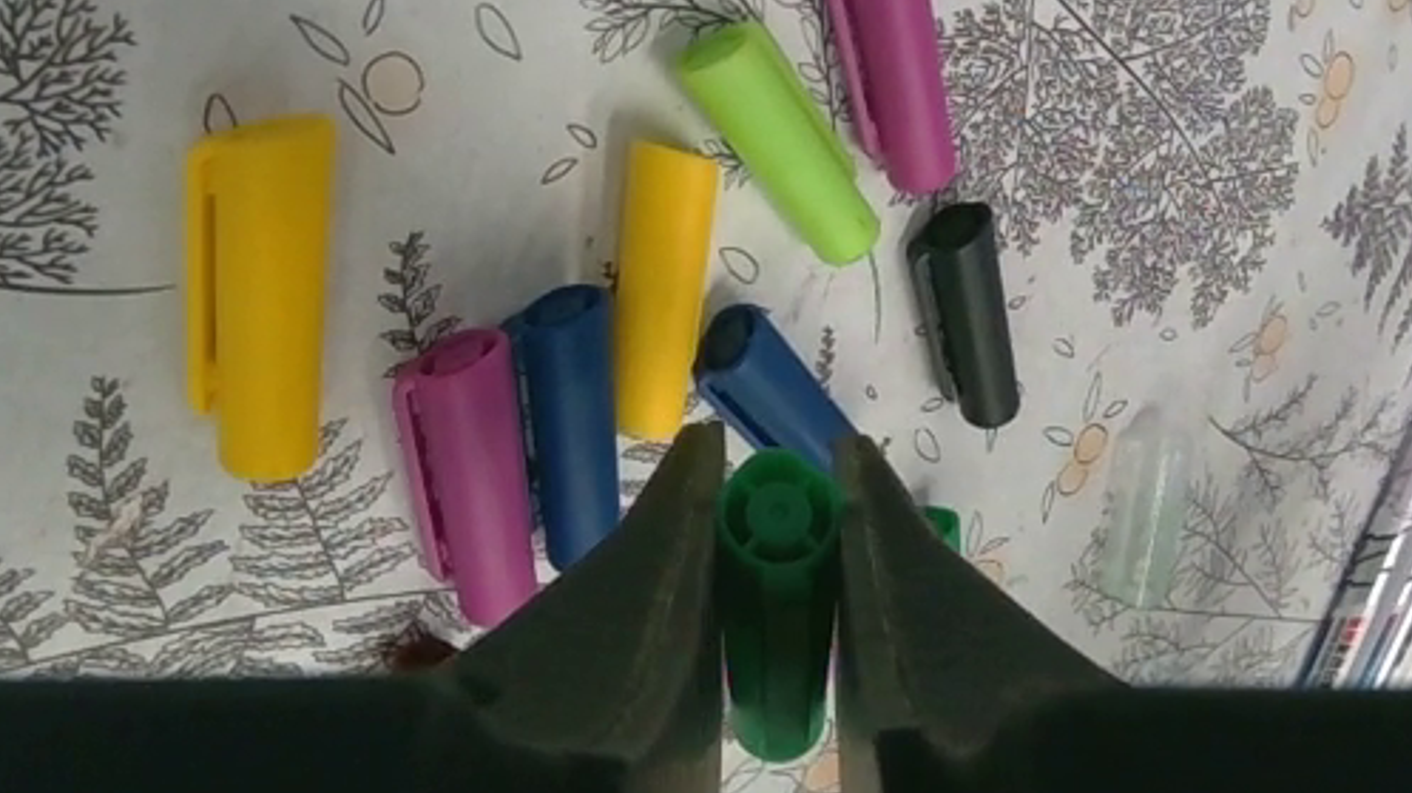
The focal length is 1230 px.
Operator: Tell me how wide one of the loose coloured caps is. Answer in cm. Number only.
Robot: 1.5
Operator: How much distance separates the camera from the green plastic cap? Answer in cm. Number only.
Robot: 11.6
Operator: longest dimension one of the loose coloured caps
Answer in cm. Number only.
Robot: 4.1
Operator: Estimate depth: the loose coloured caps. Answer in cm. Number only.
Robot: 13.1
